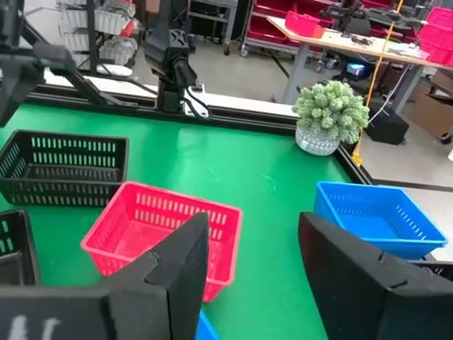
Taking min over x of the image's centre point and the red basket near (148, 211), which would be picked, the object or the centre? the object
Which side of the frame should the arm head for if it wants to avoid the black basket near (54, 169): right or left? right
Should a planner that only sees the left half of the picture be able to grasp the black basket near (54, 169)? yes
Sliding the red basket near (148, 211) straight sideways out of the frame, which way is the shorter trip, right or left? left
